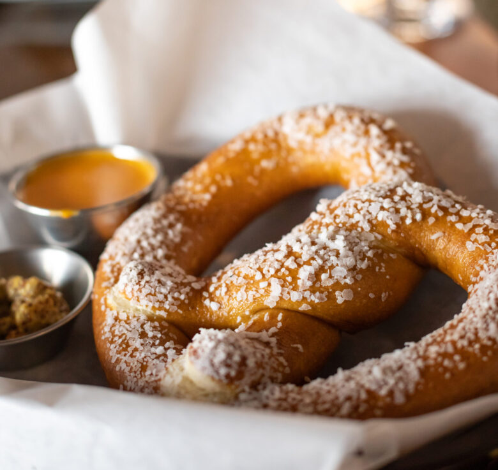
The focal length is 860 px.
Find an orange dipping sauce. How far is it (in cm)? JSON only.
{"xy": [85, 180], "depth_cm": 37.6}
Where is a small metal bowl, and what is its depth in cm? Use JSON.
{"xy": [91, 219], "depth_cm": 34.6}
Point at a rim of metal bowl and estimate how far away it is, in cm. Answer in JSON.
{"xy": [103, 207], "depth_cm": 34.5}
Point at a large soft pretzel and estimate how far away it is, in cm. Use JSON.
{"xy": [298, 275], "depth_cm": 27.6}
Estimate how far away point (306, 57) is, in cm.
39.1
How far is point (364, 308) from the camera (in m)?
0.28
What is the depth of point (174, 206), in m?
0.33
